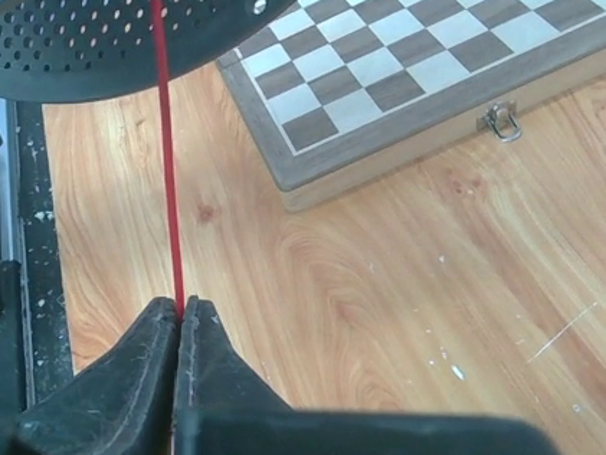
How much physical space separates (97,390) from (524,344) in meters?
0.288

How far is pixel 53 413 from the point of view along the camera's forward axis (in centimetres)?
7.6

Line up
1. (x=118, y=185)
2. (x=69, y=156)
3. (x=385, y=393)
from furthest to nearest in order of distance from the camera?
(x=69, y=156), (x=118, y=185), (x=385, y=393)

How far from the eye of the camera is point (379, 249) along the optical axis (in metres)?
0.387

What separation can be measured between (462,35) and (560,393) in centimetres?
24.8

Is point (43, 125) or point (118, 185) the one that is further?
point (43, 125)

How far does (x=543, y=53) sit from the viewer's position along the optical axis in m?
0.421

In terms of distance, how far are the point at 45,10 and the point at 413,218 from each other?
285mm

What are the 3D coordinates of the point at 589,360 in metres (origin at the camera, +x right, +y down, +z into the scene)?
(0.137, 0.065, 0.324)

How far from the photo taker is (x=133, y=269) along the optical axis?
418mm

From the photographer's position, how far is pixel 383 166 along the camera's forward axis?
414 millimetres

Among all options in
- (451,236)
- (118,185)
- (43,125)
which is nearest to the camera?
(451,236)

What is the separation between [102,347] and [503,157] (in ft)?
0.919

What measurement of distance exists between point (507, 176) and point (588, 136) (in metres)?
0.054

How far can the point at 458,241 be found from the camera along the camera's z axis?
0.380 meters

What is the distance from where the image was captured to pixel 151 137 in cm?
49.9

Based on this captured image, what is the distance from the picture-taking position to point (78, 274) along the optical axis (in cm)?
42.7

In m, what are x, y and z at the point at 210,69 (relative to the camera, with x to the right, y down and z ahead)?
(-0.081, -0.137, 0.532)

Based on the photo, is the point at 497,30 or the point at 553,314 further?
the point at 497,30

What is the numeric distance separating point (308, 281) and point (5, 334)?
21.6 centimetres

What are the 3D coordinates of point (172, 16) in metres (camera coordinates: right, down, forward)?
(-0.031, -0.049, 0.142)

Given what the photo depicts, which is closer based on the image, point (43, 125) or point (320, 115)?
point (320, 115)

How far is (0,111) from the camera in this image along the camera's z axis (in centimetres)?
57.4
